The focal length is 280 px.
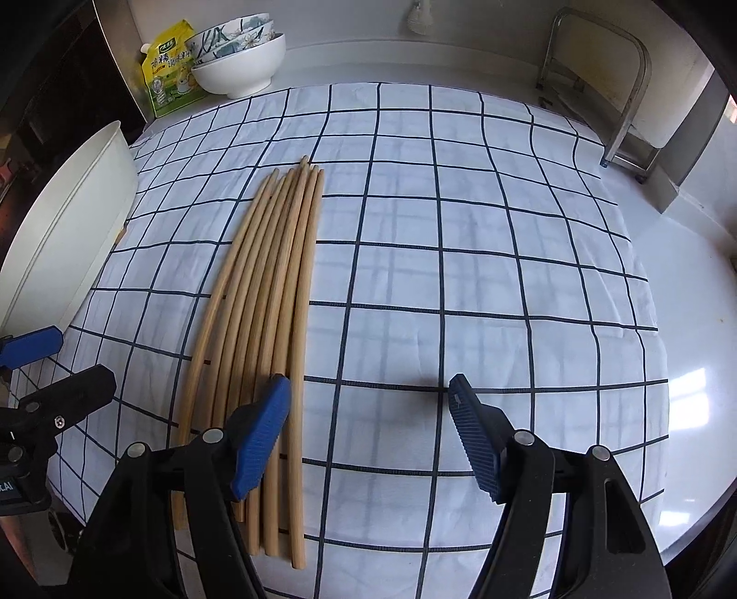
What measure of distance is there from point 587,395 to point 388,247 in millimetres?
138

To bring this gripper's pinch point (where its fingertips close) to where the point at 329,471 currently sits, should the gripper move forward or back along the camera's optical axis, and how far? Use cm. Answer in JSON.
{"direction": "back", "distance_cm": 1.9}

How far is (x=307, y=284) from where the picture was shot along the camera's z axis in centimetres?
14.5

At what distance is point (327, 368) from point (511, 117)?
25.2cm

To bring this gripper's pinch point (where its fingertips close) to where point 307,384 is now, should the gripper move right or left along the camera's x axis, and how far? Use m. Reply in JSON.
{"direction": "left", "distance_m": 0.030}

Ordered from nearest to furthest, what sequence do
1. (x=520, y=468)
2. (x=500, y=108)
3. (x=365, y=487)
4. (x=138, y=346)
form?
(x=520, y=468) → (x=365, y=487) → (x=138, y=346) → (x=500, y=108)

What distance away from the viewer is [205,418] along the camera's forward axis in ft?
0.38

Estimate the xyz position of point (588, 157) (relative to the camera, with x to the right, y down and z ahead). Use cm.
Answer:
(20.7, -14.9, 17.6)

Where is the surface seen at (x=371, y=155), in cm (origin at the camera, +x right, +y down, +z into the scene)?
(0.1, -11.9, 18.9)

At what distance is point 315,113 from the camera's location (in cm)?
21.4

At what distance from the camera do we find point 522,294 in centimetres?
13.8

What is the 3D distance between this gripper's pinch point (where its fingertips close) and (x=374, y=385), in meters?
0.006

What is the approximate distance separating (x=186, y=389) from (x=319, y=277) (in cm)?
9.5

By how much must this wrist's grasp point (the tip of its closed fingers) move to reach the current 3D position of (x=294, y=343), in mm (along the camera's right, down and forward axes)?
(-37, -23, 3)

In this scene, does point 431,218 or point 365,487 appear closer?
point 365,487

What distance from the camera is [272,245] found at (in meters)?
0.15

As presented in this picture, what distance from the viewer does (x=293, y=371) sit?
12.7 centimetres

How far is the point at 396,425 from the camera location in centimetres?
11.7

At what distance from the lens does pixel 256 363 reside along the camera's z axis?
12.6 centimetres

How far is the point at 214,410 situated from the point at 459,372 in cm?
11.9

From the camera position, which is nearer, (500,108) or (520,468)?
(520,468)

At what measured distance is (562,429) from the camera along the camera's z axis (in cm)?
10.8

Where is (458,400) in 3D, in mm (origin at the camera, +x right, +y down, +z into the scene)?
(35, 34, 103)

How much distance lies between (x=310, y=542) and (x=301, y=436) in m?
0.05

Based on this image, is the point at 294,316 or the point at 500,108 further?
the point at 500,108

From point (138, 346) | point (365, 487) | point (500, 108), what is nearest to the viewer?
point (365, 487)

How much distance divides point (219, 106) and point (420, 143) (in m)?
0.24
